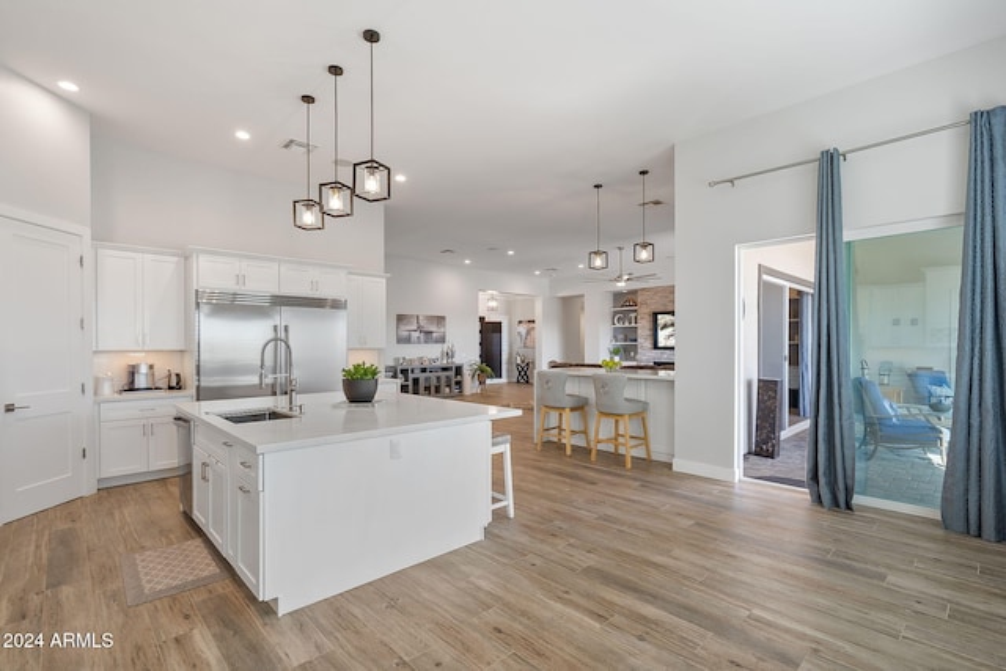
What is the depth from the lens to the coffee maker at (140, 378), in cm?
479.3
